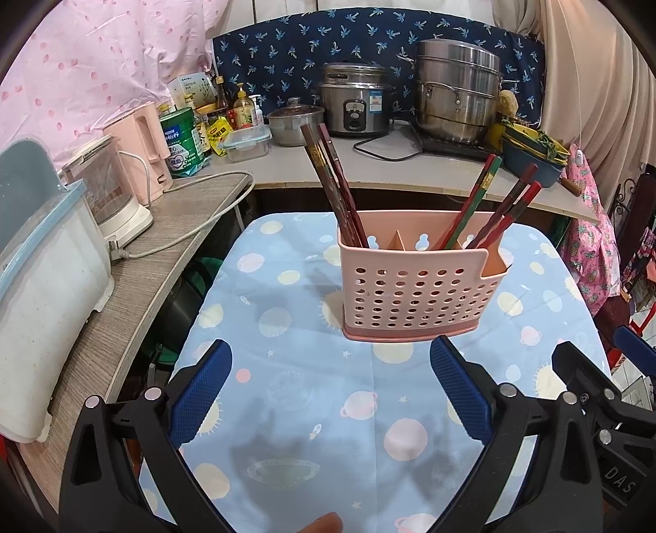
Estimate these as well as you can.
### How far off is the steel steamer pot at column 457, row 87 from whoever took this picture, in meters?
0.484 metres

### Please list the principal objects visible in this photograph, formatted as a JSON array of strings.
["pink perforated utensil holder", "chopsticks", "table with a light blue patterned cloth", "rice cooker", "steel steamer pot", "lidded metal pot", "blender", "bottles", "white bin", "pink curtain", "black gripper jaws"]

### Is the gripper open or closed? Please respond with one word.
Open

### Please tell me the depth of the pink perforated utensil holder at column 413, row 288 as seen from the camera. Use meters.
0.230 metres

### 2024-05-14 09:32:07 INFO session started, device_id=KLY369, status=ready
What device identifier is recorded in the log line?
The recorded device identifier is KLY369.

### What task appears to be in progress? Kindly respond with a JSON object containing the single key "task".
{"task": "handling or sorting chopsticks in a utensil holder"}

### Tell me how far it is between the counter at column 389, row 172 and the pink perforated utensil holder at column 413, row 288. Use meters.
0.416 metres

